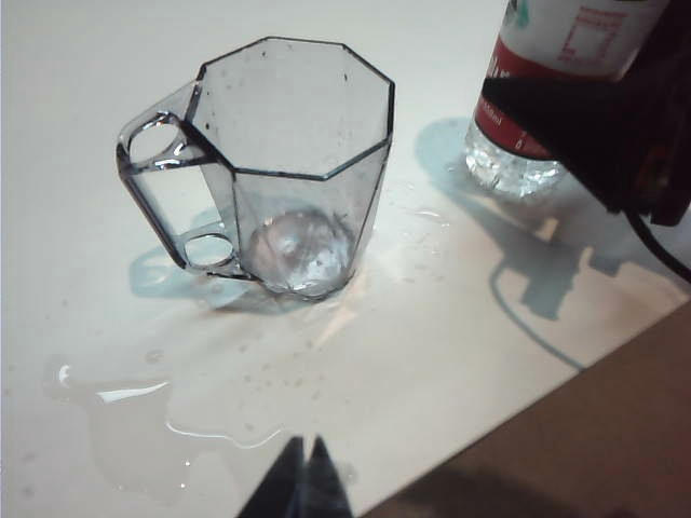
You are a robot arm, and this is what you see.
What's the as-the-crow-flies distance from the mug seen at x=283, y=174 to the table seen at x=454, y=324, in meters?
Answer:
0.130 meters.
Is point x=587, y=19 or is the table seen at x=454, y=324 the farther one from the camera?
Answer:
The table seen at x=454, y=324.
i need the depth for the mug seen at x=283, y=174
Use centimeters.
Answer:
16.7 centimeters.
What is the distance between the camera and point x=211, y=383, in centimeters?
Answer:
22.8 centimeters.
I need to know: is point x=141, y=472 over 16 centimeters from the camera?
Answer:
Yes.
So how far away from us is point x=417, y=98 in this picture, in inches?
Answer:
13.7 inches.
